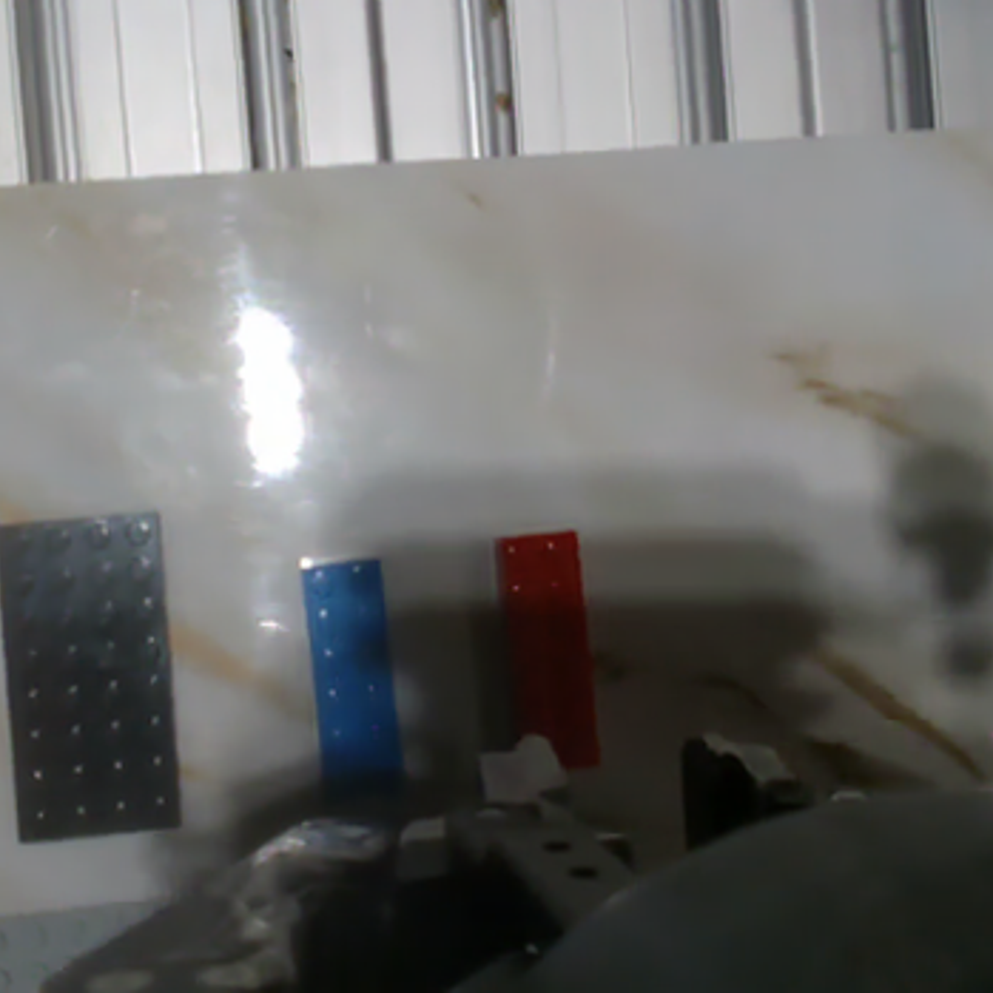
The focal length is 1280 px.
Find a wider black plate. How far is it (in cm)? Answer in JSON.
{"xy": [86, 675], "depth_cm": 26.0}
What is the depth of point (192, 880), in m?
0.26
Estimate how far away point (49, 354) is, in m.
0.26
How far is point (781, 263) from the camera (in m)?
0.27
